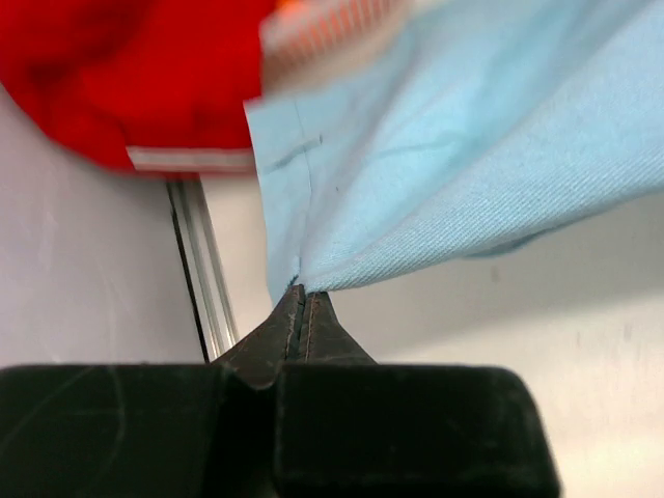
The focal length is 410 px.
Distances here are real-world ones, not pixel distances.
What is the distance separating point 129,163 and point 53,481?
391mm

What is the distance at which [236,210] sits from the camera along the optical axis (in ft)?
1.461

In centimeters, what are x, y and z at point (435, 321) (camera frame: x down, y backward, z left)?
(6.1, -36.6, -10.0)

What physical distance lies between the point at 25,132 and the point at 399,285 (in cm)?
35.9

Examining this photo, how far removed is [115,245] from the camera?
0.413 m

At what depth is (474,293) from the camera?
360 mm

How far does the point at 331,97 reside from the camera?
0.338 m

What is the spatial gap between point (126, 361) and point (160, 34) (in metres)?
0.297

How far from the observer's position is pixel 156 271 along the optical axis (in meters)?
0.462

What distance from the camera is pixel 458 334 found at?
0.359 m

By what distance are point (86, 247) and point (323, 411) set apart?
407 mm

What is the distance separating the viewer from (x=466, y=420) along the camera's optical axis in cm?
3.2

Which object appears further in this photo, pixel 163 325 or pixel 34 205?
pixel 163 325

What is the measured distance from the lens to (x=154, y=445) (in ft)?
0.101

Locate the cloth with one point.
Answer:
(436,176)

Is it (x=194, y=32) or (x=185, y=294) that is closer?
(x=194, y=32)

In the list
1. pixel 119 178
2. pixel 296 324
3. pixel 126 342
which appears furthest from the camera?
pixel 119 178

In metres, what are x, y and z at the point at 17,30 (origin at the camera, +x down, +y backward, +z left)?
(-0.159, -0.289, 0.220)
